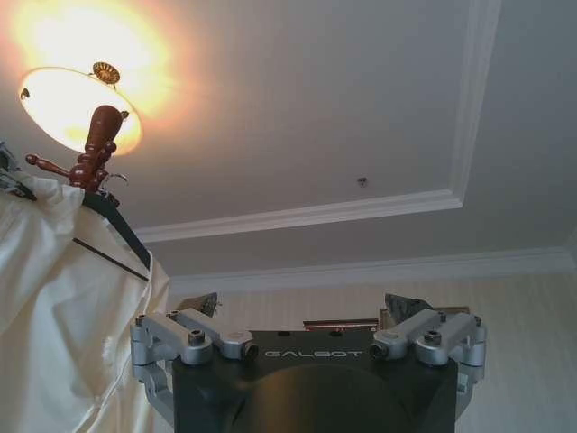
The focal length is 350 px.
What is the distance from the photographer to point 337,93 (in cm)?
203.5

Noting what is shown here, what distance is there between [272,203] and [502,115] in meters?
1.795

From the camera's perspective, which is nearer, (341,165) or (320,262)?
(341,165)

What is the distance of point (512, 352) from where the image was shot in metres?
3.008

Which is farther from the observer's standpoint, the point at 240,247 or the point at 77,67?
the point at 240,247

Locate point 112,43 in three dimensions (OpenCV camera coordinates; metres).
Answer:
(-0.910, -0.922, 1.838)

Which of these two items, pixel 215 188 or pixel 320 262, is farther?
pixel 320 262

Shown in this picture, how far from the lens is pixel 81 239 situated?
2.402 feet

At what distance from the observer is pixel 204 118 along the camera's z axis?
7.433 feet

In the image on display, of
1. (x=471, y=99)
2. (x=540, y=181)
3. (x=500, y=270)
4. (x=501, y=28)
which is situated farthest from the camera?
(x=500, y=270)

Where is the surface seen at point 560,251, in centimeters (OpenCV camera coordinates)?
(256.3, 30.2, 325.8)

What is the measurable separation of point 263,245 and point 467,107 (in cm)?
216.5

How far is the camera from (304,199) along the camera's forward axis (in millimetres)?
3004

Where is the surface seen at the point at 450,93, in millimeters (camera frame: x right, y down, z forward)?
(938, -714, 1993)

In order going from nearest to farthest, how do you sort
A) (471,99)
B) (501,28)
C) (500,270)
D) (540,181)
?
(501,28) < (471,99) < (540,181) < (500,270)

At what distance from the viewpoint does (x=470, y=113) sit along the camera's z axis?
203.2 cm

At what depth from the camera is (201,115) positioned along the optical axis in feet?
7.361

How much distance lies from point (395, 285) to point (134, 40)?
120.35 inches

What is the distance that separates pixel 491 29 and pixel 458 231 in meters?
1.877

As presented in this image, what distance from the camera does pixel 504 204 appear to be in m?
2.710

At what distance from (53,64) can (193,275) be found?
9.356 ft

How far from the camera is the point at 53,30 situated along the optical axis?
1791 mm

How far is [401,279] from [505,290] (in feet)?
3.040
